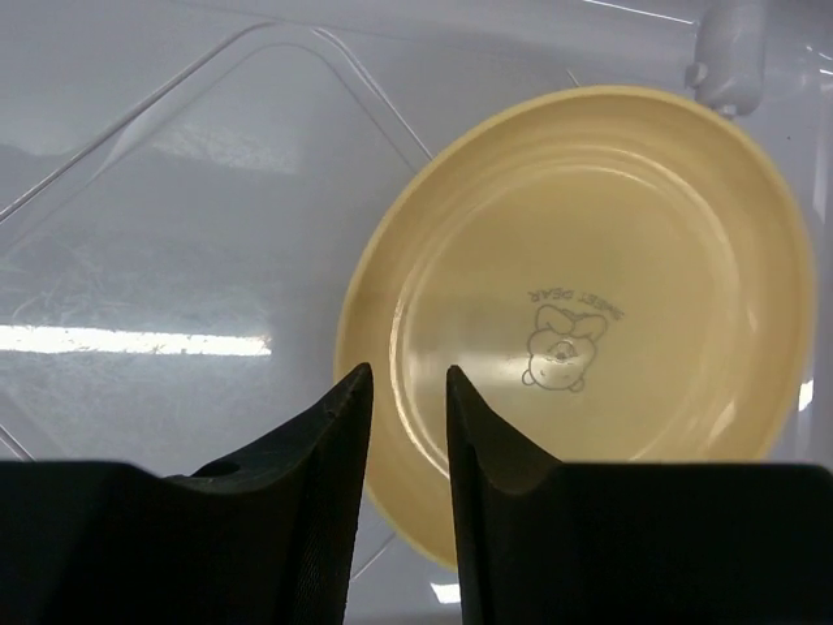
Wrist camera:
Toward which side of the frame must the plastic bin at pixel column 195, row 195 be moved to get to the small white knob? Say left or right.
right
where is the pale orange plate at pixel column 586, row 326 relative to the plastic bin at pixel column 195, row 195 in camera left/right, up/down, forward/back terms? I need it in mm.
right by 164 millimeters, down by 53 millimeters, forward by 26 millimeters
Which way in the image, up or down, should the robot move the pale orange plate at pixel column 586, row 326 to put it at the small white knob?
up
